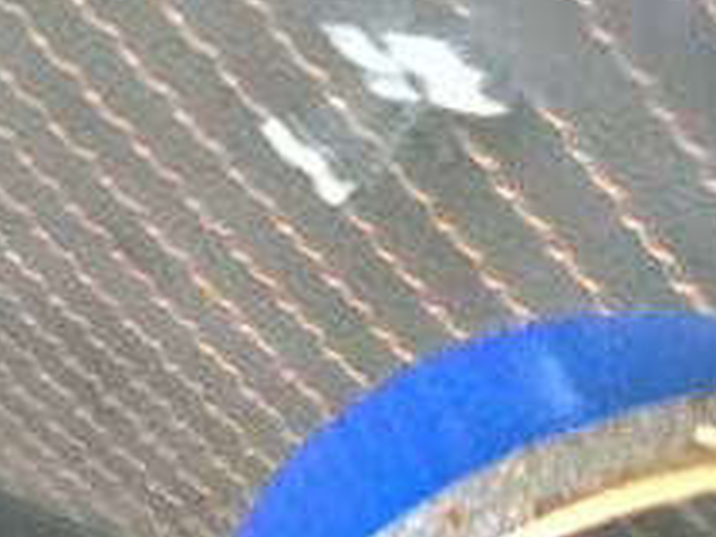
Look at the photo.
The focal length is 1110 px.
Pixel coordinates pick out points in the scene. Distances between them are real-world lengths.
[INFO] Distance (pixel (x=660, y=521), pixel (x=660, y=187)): 10.2 cm
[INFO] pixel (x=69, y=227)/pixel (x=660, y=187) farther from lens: Pixel (x=69, y=227)
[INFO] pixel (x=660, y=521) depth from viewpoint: 29.1 cm
